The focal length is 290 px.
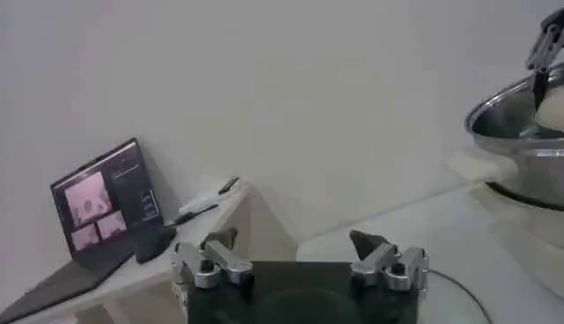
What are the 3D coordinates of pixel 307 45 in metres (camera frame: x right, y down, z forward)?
(0.054, -0.268, 0.646)

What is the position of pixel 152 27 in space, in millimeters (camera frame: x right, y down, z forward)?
(-331, -350, 732)

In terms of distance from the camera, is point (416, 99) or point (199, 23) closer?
point (416, 99)

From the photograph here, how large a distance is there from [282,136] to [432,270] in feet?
1.390

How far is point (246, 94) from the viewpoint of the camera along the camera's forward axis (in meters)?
0.712

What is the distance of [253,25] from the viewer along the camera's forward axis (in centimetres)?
66.5

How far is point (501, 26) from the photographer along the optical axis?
21.49 inches

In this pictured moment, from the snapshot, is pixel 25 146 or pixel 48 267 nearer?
pixel 25 146

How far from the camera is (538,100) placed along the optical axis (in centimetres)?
38.6

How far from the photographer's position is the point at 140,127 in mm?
815

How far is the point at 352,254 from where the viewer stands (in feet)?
2.005

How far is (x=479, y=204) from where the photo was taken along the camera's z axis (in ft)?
1.189

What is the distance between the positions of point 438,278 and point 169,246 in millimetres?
498

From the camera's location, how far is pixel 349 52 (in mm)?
628

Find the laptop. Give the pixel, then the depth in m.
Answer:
[101, 206], 0.875 m

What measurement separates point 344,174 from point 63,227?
2.996 feet

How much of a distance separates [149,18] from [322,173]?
583 mm

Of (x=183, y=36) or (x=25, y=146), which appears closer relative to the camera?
(x=183, y=36)
